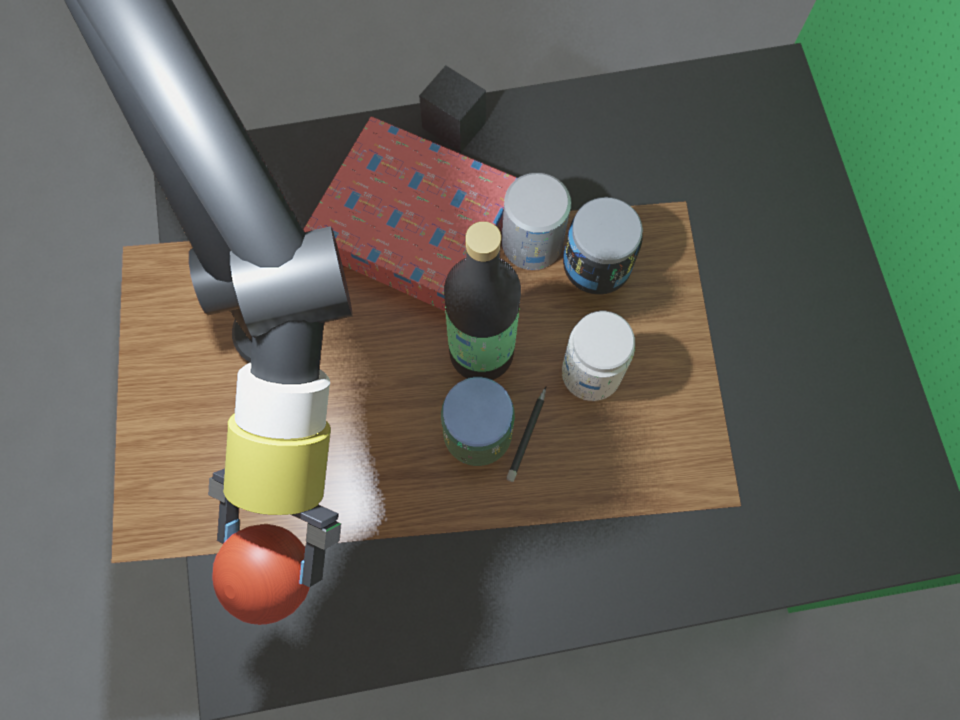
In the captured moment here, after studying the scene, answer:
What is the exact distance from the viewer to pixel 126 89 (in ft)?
2.188

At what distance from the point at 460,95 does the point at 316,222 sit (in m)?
0.233

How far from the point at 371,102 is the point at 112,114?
555mm

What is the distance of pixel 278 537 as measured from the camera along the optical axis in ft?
2.357

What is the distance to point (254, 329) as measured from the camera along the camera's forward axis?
64.9cm

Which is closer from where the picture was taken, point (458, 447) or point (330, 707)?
point (458, 447)

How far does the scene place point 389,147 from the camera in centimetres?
110.7

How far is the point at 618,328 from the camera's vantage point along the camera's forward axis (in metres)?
0.965

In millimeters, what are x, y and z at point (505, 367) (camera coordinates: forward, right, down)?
(1055, 29, 9)

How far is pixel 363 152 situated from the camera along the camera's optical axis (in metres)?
1.105

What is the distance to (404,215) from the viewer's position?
107.8cm

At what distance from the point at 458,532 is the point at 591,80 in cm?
60.9

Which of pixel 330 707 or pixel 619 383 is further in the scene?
pixel 330 707

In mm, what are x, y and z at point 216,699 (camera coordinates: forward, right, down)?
(959, -275, 354)

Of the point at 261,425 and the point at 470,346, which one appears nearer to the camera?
the point at 261,425

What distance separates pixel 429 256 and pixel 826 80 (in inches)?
22.13

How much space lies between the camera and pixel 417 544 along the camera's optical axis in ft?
3.315
